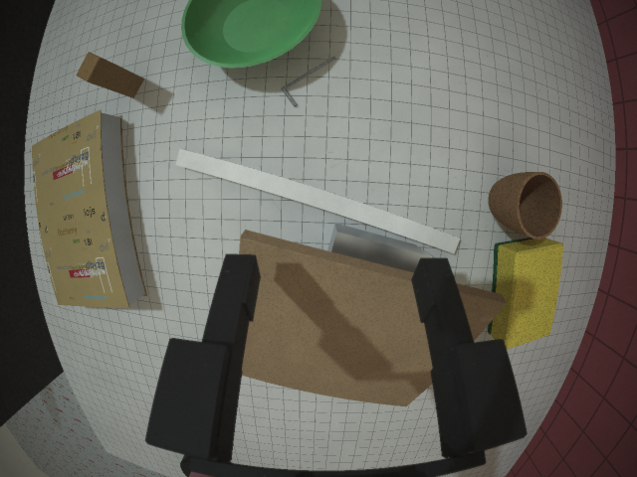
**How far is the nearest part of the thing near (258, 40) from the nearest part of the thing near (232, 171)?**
7.0 cm

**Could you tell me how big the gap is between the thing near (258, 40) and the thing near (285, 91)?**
2.4 cm

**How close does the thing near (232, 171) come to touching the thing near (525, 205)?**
3.7 cm

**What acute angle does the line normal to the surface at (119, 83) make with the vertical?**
90°

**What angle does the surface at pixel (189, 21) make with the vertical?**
28°

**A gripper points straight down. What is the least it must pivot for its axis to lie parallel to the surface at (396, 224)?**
90°

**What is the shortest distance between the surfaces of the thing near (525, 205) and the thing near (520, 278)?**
1.3 cm

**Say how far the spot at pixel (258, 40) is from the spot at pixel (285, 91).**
5.5 cm

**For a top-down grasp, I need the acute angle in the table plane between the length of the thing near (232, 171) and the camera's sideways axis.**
18°

